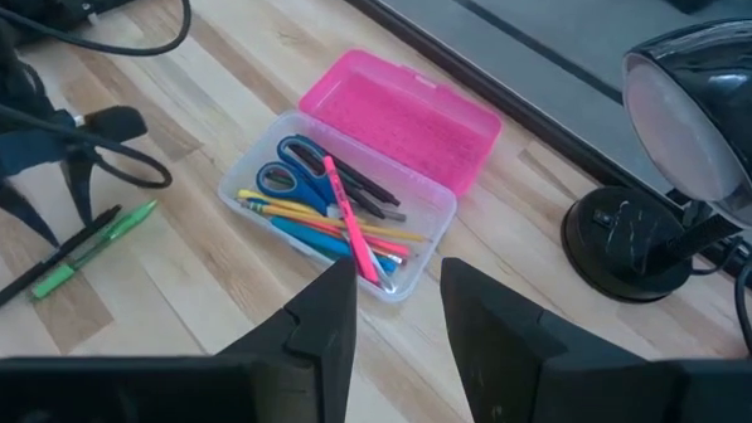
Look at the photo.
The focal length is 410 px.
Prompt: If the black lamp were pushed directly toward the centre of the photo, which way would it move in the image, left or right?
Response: left

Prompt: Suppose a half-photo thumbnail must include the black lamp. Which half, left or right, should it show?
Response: right

